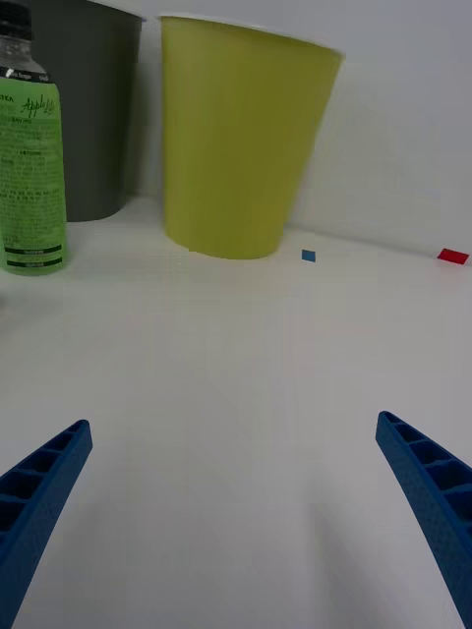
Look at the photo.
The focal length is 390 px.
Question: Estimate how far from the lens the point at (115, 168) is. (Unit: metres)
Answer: About 0.50 meters.

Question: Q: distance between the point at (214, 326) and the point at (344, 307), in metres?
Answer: About 0.16 meters.

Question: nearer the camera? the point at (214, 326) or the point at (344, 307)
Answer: The point at (214, 326).

